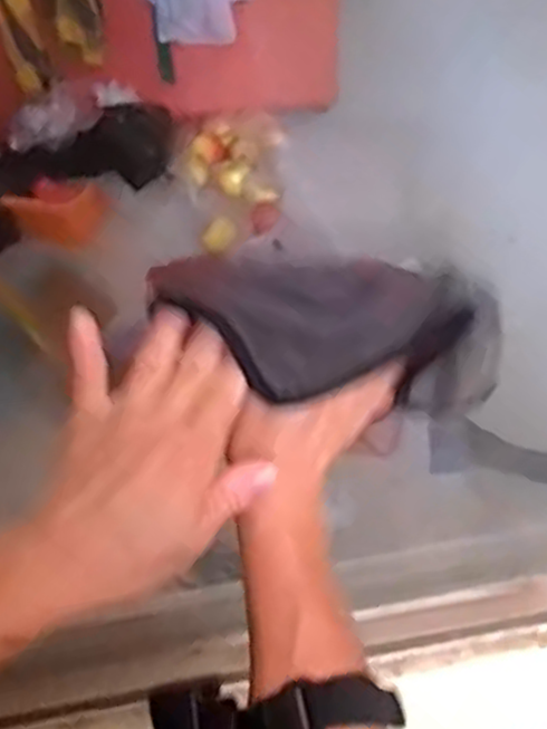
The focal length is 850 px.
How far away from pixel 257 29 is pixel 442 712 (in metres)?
1.396

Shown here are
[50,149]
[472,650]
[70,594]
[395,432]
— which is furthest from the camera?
[50,149]

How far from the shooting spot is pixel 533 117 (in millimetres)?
2157

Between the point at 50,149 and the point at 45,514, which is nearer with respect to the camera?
the point at 45,514

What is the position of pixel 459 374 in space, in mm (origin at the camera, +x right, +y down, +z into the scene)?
(104, 5, 467)

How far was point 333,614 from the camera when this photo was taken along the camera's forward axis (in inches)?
16.93

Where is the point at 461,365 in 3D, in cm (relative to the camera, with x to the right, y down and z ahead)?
(10.4, 0.0, 46.4)

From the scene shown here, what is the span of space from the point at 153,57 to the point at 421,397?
1558mm

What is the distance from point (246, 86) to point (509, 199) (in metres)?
0.751

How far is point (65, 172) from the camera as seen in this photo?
181.3 centimetres

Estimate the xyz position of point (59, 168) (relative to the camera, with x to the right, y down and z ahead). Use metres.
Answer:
(-0.440, -0.410, 1.804)

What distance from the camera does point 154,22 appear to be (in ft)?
5.774

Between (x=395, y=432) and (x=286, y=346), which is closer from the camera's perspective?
(x=286, y=346)

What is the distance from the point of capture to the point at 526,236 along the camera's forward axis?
2.169 metres

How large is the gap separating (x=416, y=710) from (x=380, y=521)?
1.236 feet

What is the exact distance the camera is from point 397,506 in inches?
61.96

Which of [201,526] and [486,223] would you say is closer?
[201,526]

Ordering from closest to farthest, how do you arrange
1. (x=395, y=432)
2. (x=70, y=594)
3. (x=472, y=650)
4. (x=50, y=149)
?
(x=70, y=594) → (x=472, y=650) → (x=395, y=432) → (x=50, y=149)

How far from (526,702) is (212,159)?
4.234 feet

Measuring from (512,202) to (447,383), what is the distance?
184.0 centimetres

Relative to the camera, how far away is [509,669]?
1244 mm

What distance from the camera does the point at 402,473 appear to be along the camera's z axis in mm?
1568

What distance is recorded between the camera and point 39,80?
179.4 centimetres
